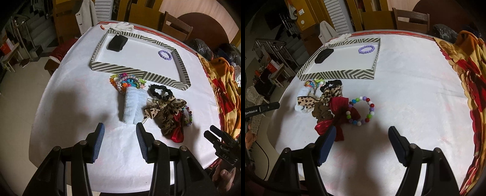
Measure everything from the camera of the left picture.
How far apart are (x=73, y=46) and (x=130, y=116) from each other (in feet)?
1.20

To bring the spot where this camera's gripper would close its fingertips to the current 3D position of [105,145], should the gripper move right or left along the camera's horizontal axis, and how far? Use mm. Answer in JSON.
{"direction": "left", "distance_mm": 34}

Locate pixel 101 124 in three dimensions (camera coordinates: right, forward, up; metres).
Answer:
(-0.024, 0.112, -0.029)

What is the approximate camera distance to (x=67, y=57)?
0.887ft

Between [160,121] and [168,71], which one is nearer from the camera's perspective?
[160,121]

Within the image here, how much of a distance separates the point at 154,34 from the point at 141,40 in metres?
0.20

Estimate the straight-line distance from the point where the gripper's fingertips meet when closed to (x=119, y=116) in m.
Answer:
0.08

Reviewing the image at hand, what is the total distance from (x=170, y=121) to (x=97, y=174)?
21.6 centimetres

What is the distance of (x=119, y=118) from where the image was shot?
21.2 centimetres

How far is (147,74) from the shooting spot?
0.787ft

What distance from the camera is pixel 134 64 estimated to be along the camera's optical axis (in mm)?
287

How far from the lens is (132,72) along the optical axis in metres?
0.24

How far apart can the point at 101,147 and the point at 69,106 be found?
0.12 meters

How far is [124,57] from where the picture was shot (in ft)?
0.96

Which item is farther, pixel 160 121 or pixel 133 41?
pixel 133 41

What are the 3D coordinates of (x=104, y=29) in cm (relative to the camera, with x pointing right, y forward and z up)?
(-8.4, 36.7, 37.0)

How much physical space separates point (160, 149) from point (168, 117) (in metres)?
0.16

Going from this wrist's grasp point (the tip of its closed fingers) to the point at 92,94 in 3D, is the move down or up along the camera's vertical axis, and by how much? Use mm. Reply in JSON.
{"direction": "up", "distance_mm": 51}

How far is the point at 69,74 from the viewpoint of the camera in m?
0.24

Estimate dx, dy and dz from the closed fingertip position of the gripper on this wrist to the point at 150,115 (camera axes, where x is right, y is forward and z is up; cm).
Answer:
(6.1, 5.0, 0.7)

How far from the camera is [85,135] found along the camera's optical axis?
185 millimetres

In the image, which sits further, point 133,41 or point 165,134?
point 133,41

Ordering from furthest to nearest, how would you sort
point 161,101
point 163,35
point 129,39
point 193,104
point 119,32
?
1. point 163,35
2. point 129,39
3. point 119,32
4. point 193,104
5. point 161,101

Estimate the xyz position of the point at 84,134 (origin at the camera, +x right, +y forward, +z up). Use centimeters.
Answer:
(-8.0, 18.5, -7.4)

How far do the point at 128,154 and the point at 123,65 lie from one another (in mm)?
251

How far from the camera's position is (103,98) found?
224 mm

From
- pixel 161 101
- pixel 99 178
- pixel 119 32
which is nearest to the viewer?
pixel 99 178
